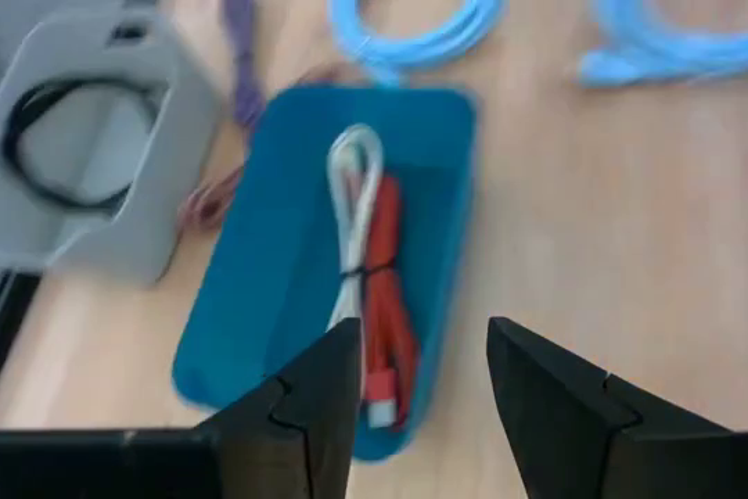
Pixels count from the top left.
Input: How far ahead of the fingertips is the blue bin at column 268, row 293, measured along the gripper's pointing direction?
Output: 6.1 inches
Input: Could you work out how far sideways the hand needs to shift to line up with the blue bin?
Output: Left 3.2 inches
